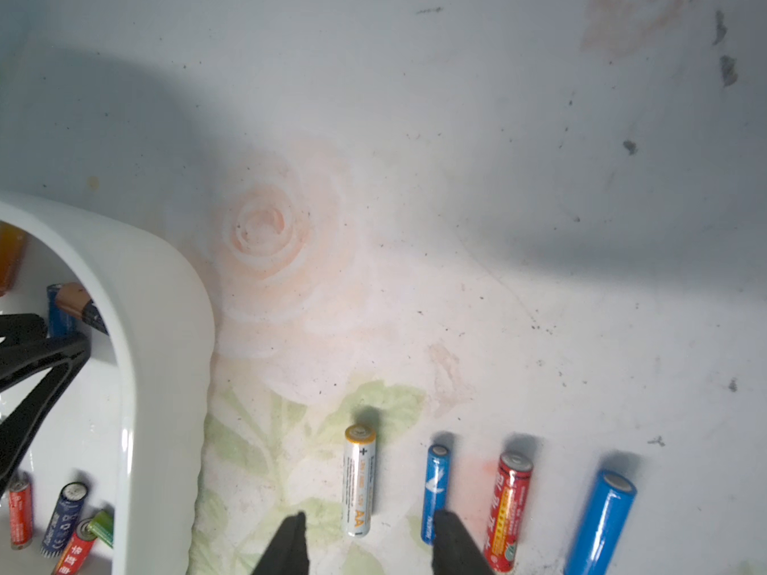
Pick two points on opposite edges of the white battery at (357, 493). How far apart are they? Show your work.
Physical span ~ 5.0 cm
Edges: (355, 536), (361, 425)
Apparent span = sqrt((361 - 355)**2 + (536 - 425)**2) = 111 px
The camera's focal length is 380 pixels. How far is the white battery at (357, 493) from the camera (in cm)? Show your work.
Depth = focal length * physical span / apparent span = 380 * 5.0 / 111 = 17.1 cm
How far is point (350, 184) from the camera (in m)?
0.159
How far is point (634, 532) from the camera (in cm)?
16.5
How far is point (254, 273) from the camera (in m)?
0.177
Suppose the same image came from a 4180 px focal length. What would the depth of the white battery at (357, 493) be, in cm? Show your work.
Depth = focal length * physical span / apparent span = 4180 * 5.0 / 111 = 188.3 cm
